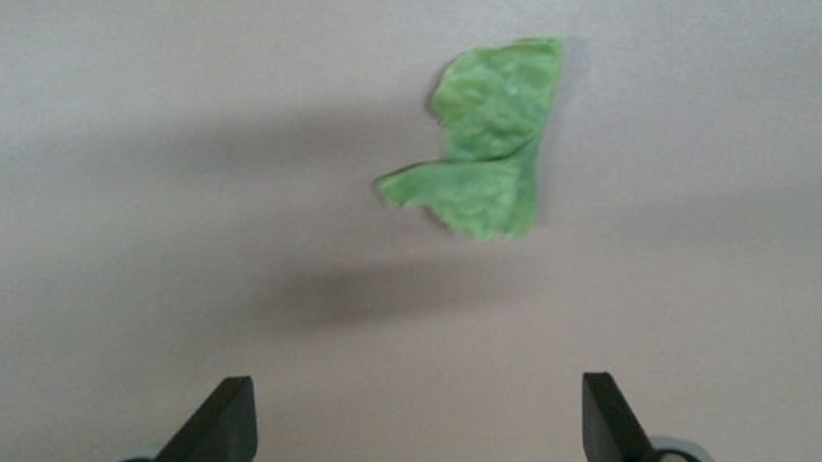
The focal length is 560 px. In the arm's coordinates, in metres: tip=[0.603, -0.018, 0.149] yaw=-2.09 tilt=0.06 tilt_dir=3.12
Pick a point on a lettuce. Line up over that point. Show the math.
Lettuce: pixel (494, 141)
Spot straight below the gripper: (427, 237)
Gap right in the image ≈ 0.038 m
Gap up in the image ≈ 0.054 m
Image right, in the arm's axes = (cos(yaw), sin(yaw)) = (cos(-2.09), sin(-2.09)) = (-0.496, -0.868)
Image up, in the arm's axes = (-sin(yaw), cos(yaw)) = (0.868, -0.496)
Move = gap right × image right + gap up × image up = 0.038 × (-0.496, -0.868) + 0.054 × (0.868, -0.496) = (0.028, -0.060) m
Target = tip + move = (0.603, -0.018) + (0.028, -0.060) = (0.631, -0.078) m
Distance to move = √(0.028² + (-0.060)²) = 0.066 m
Lined up to begin with (within 0.02 m)? 0.066 ≥ 0.02, so no
